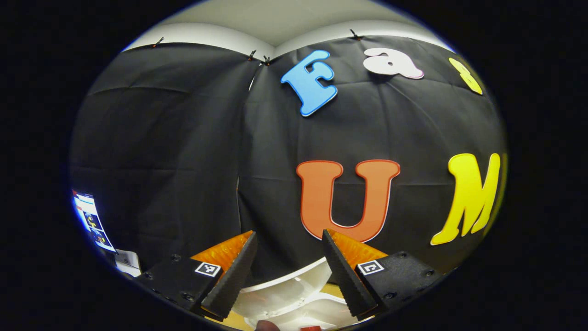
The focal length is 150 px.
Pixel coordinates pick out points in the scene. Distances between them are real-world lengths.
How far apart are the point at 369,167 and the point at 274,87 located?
0.543 metres

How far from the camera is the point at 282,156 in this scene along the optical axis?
50.6 cm

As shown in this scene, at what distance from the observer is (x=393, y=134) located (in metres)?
0.323

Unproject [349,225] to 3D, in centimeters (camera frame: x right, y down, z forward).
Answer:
(16.7, 18.4, 38.1)

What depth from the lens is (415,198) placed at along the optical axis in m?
0.277

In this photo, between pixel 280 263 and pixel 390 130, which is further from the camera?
pixel 280 263

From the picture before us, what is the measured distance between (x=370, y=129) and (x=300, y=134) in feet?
0.775

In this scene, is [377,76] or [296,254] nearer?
[377,76]

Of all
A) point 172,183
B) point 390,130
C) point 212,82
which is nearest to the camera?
point 390,130

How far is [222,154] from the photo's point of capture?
0.513 m

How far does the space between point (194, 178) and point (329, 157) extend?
469 millimetres

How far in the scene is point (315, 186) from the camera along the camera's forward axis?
44.9cm

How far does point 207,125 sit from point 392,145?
624mm

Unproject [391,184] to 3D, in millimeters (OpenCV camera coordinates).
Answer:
(260, 41, 324)

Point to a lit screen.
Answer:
(89, 220)

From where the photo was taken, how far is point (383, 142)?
1.121 feet

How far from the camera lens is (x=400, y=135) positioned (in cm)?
31.1

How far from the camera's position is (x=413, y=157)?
0.289 m
